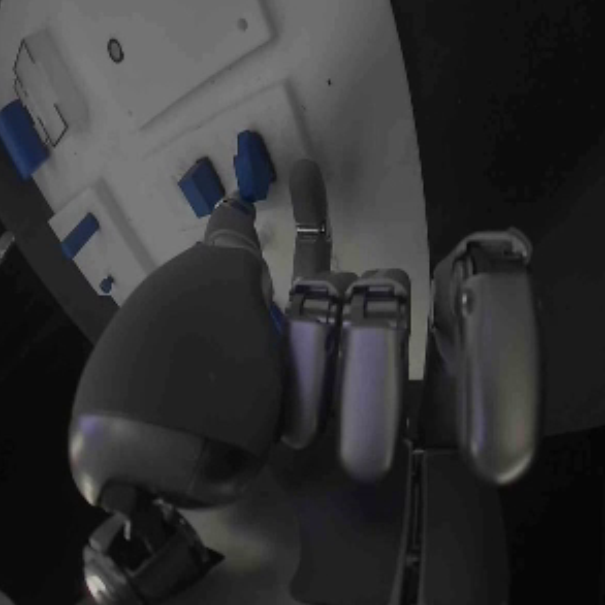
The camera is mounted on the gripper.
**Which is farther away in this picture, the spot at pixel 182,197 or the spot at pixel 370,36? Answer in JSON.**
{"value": "spot at pixel 182,197"}

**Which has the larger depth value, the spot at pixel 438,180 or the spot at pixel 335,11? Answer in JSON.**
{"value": "spot at pixel 438,180"}

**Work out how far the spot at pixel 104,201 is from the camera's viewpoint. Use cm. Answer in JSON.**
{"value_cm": 19.2}

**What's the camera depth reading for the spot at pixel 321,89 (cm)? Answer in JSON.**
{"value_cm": 11.2}

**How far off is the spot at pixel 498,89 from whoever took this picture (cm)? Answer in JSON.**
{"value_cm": 9.3}

